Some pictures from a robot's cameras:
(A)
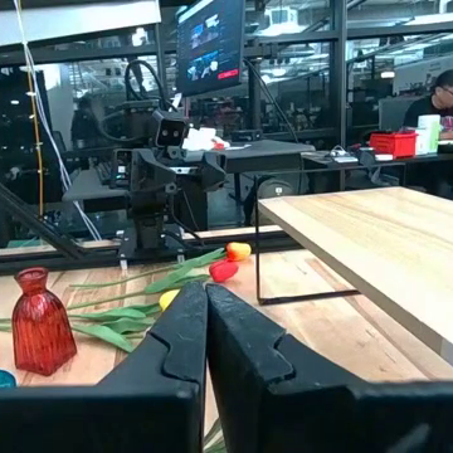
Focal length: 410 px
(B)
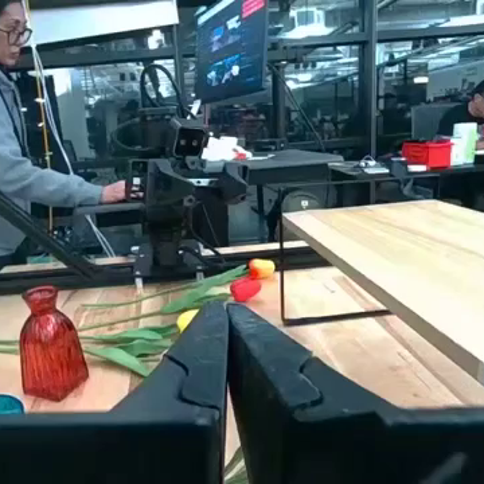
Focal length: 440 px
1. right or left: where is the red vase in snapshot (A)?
left
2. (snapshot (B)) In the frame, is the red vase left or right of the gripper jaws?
left
